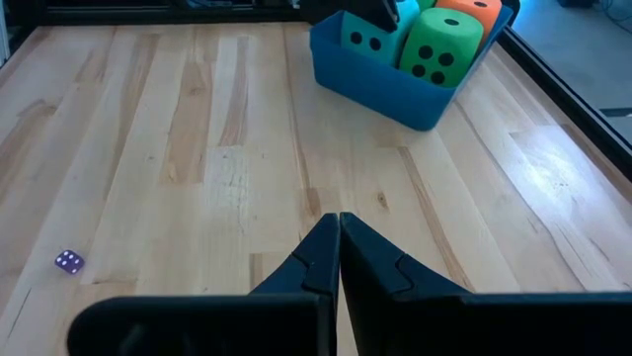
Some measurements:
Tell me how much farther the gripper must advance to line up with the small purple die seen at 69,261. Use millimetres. Approx. 113 millimetres.
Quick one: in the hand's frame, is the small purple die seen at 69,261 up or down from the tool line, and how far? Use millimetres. The gripper should go 93 millimetres down.
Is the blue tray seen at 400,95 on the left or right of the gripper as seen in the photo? From what I can see, right.
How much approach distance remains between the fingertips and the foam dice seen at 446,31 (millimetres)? 305 millimetres ahead.
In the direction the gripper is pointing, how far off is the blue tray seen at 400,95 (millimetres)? I'd say 266 millimetres.
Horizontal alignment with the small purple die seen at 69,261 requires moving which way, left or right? The small purple die seen at 69,261? left.
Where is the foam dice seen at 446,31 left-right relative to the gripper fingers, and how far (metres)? That's 0.141 metres right.
